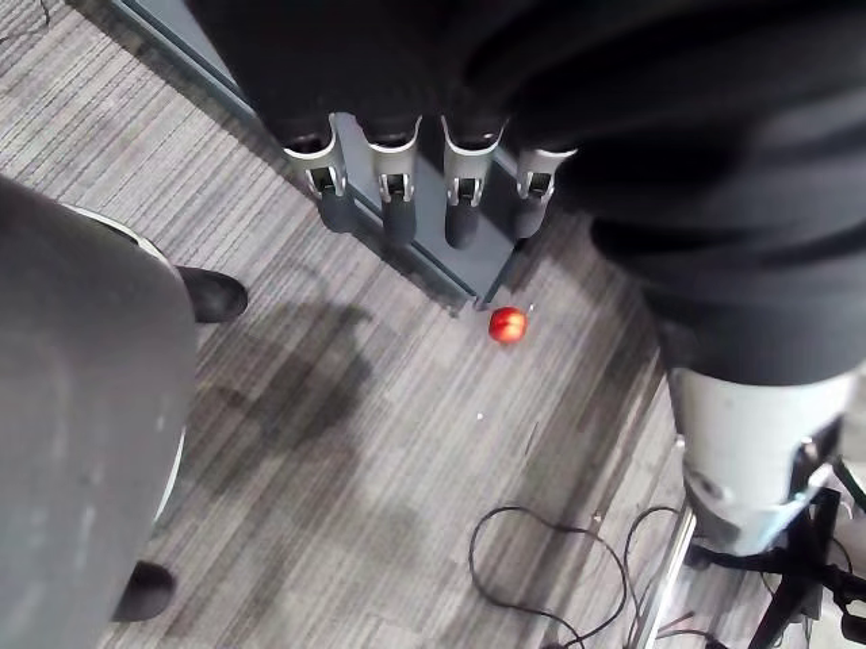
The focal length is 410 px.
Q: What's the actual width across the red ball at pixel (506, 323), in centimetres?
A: 6.6 centimetres
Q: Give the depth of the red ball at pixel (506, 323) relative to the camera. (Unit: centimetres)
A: 71.0 centimetres
